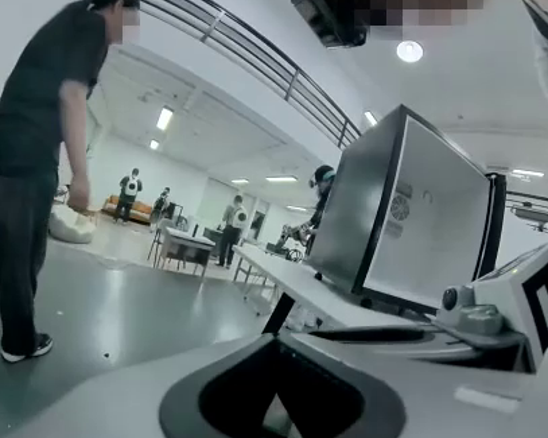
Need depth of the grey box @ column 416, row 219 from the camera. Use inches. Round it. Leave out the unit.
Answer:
25
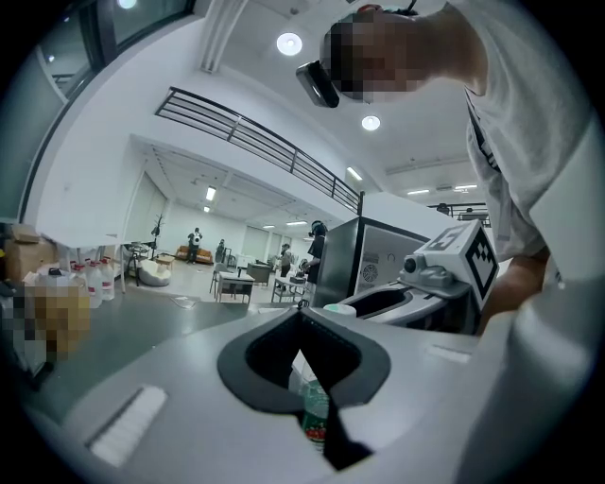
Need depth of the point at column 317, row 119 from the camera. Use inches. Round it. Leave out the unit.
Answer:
143
